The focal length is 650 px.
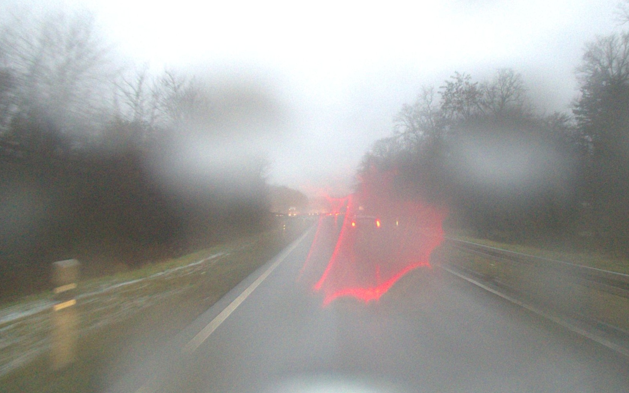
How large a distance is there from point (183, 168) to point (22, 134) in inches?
731

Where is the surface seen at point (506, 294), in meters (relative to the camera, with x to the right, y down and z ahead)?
(3.84, 1.87, 12.79)

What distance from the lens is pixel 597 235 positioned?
8529 millimetres

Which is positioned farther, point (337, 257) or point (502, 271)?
point (337, 257)

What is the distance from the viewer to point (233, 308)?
1058cm

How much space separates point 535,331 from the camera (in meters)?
8.59

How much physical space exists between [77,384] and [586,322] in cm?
725

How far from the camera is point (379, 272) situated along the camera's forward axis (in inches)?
1143

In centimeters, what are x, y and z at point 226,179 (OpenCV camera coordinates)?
(-680, -126, 5076)

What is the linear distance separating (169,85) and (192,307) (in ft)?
95.6

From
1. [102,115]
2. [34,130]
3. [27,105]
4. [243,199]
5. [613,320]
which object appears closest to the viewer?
[613,320]

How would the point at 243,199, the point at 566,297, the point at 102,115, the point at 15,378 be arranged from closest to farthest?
the point at 15,378 < the point at 566,297 < the point at 102,115 < the point at 243,199

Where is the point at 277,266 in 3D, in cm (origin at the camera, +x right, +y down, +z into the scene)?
(-108, 195, 1910)

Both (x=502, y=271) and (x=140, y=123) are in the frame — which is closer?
(x=502, y=271)

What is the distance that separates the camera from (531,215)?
4646 cm

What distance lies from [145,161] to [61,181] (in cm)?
437

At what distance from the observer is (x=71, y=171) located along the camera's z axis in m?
22.4

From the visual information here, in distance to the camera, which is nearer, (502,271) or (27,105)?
(502,271)

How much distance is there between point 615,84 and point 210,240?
21.3 meters

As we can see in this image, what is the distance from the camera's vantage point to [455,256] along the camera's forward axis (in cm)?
2186

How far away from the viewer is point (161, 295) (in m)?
11.8

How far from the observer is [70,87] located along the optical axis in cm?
2159

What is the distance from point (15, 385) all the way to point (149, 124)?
960 inches
